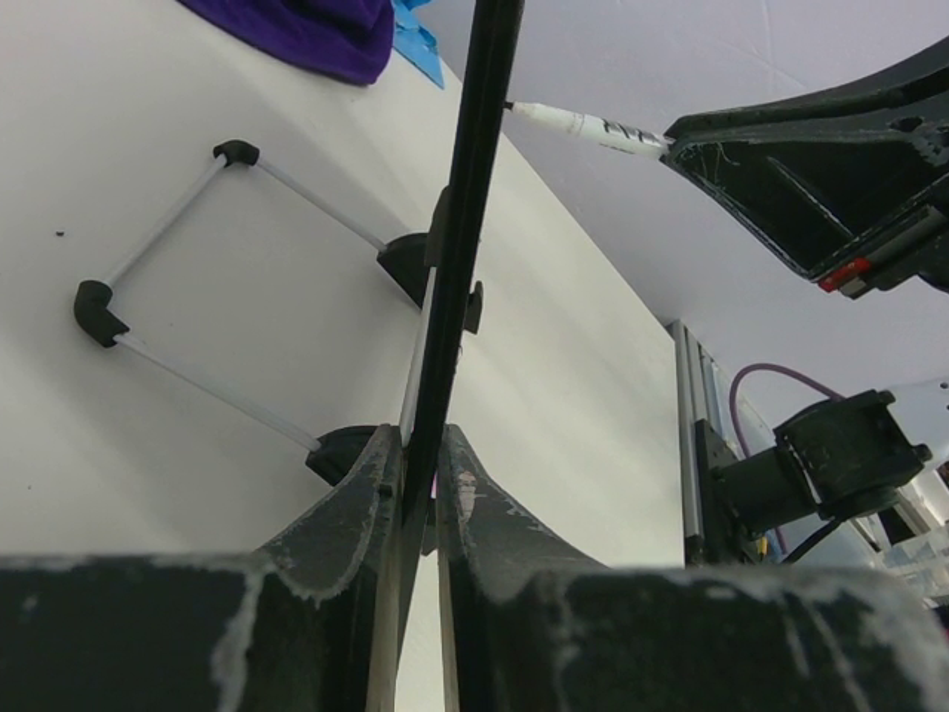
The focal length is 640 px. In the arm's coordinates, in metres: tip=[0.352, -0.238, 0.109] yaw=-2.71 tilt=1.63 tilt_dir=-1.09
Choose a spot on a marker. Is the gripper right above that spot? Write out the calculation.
Marker: pixel (608, 132)
Going straight down, the gripper lands at: (214, 585)
Gap right in the picture ≈ 0.061 m
Gap up in the picture ≈ 0.157 m
Picture right, in the arm's axes = (cos(yaw), sin(yaw)) = (cos(-2.71), sin(-2.71)) = (-0.908, -0.418)
Picture up, in the arm's axes = (-sin(yaw), cos(yaw)) = (0.418, -0.908)
Move = gap right × picture right + gap up × picture up = 0.061 × (-0.908, -0.418) + 0.157 × (0.418, -0.908) = (0.010, -0.168) m
Goal = tip + move = (0.352, -0.238) + (0.010, -0.168) = (0.362, -0.406) m
Length of the move = √(0.010² + (-0.168)²) = 0.168 m
Lined up (within 0.02 m)? 0.168 ≥ 0.02, so no
